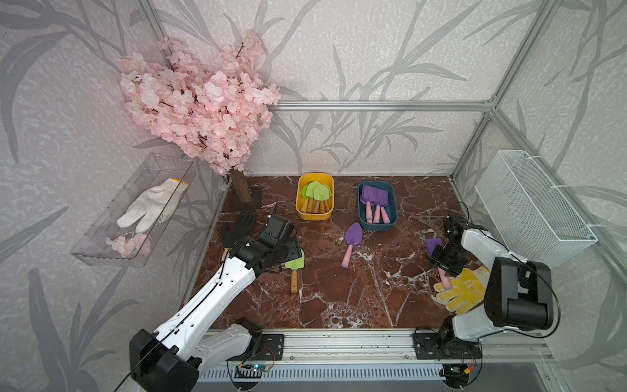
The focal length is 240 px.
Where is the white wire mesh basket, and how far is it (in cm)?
(528, 221), 79.7 cm
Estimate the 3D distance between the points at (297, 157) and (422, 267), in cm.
74.5
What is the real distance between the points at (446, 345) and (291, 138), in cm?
95.9
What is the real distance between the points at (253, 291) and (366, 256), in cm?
44.4
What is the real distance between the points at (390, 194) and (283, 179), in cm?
53.5
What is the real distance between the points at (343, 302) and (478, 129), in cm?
91.0
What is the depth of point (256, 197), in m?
1.143
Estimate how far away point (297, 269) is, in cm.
91.1
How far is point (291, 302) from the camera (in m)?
0.842
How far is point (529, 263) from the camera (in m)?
0.476
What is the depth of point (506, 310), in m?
0.449
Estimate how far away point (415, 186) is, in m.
1.196
